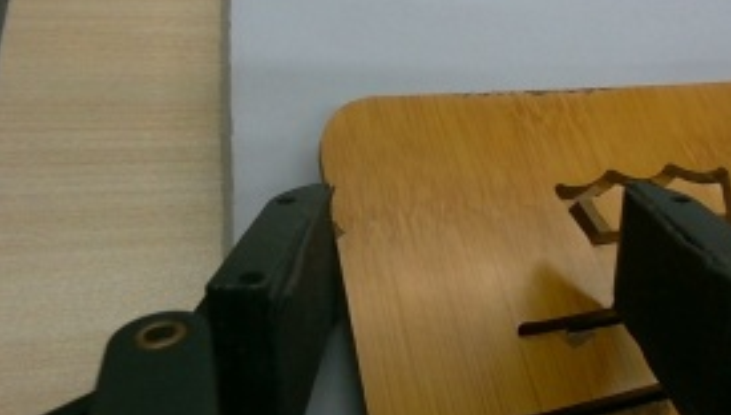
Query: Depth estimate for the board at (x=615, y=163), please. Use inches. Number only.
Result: 4.8
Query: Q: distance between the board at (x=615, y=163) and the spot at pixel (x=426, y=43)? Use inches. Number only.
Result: 2.3
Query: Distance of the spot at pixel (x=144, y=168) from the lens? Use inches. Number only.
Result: 5.7
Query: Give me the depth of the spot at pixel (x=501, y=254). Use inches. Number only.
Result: 4.5
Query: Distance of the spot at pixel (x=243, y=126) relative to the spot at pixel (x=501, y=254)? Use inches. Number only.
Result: 2.5
